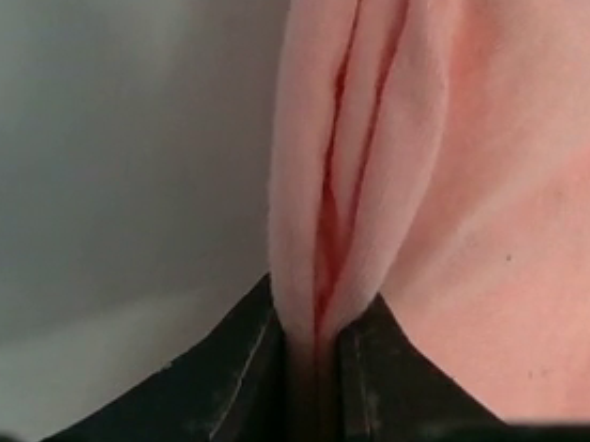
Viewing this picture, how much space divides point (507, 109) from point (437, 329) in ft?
0.164

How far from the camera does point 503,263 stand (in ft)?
0.586

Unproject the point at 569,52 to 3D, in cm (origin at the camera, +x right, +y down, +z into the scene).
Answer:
(5.3, -3.3, 15.8)

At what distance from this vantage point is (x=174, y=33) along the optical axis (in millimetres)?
127

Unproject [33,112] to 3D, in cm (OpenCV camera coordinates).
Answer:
(-3.8, -1.6, 12.4)

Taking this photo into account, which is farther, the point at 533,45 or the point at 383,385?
the point at 533,45

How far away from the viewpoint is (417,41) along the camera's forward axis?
140 mm

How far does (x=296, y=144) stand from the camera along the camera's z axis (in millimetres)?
132

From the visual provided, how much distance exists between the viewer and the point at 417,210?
5.85 inches

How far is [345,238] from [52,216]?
0.046 metres

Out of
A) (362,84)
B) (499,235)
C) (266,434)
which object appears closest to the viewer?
(266,434)

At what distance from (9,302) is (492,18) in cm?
9.6

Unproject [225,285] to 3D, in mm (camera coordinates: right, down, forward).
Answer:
(-13, 12, 156)

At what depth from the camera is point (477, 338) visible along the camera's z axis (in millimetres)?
185

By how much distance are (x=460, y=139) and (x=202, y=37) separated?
5.5cm

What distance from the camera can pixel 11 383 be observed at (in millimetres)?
146

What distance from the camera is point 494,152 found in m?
0.161

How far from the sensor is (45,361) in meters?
0.147

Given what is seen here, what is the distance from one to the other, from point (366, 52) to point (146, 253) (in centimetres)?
5.0

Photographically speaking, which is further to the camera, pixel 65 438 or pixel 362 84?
pixel 362 84

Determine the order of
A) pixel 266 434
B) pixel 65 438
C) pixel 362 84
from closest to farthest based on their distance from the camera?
pixel 65 438, pixel 266 434, pixel 362 84

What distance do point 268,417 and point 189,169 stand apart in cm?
4.9
